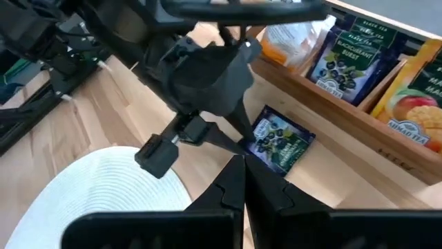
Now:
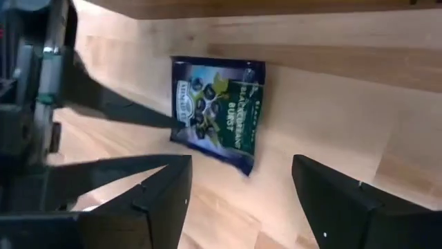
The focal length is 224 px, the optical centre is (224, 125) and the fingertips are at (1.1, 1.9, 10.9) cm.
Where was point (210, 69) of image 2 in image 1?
[284, 122]
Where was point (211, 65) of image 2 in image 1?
[286, 121]
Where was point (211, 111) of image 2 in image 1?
[275, 141]
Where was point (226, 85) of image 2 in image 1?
[290, 134]
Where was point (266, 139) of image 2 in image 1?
[295, 169]
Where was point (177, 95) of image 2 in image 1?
[258, 124]
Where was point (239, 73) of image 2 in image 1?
[300, 133]
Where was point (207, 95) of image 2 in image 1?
[277, 133]
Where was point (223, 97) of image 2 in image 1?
[286, 139]
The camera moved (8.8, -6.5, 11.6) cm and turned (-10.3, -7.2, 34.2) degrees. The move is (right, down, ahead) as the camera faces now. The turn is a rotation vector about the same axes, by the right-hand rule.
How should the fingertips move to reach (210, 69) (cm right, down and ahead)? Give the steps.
Same point in image 1: (284, 122)
Lens distortion: small
Without the rotation = (284, 122) rotated by (10.3, 7.2, -34.2) degrees = (291, 38)
Disparity in x = 291 − 210 = 81 px
Pixels from centre = 291 − 224 = 67 px
Depth = (focal length × move right − pixels from centre × move ahead) ÷ disparity = (224 × 8.8 − 67 × 11.6) ÷ 81 = (1971.2 − 777.2) ÷ 81 = 1194 ÷ 81 = 14.7 cm
Right of the camera = (x − centre x) × depth ÷ focal length = (210 − 224) × 14.7 ÷ 224 = -0.9 cm
Down from the camera = (y − centre y) × depth ÷ focal length = (69 − 125) × 14.7 ÷ 224 = -3.7 cm
Offset = (right, down, depth) − fingertips = (-0.9, -3.7, 14.7) − (1.1, 1.9, 10.9) = (-2.0, -5.6, 3.8) cm
Between the fingers? no
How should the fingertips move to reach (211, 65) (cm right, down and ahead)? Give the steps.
Same point in image 1: (286, 121)
Lens distortion: small
Without the rotation = (286, 121) rotated by (10.3, 7.2, -34.2) degrees = (292, 36)
Disparity in x = 292 − 211 = 81 px
Pixels from centre = 292 − 224 = 68 px
Depth = (focal length × move right − pixels from centre × move ahead) ÷ disparity = (224 × 8.8 − 68 × 11.6) ÷ 81 = (1971.2 − 788.8) ÷ 81 = 1182.4 ÷ 81 = 14.6 cm
Right of the camera = (x − centre x) × depth ÷ focal length = (211 − 224) × 14.6 ÷ 224 = -0.8 cm
Down from the camera = (y − centre y) × depth ÷ focal length = (65 − 125) × 14.6 ÷ 224 = -3.9 cm
Offset = (right, down, depth) − fingertips = (-0.8, -3.9, 14.6) − (1.1, 1.9, 10.9) = (-1.9, -5.8, 3.7) cm
Between the fingers? no
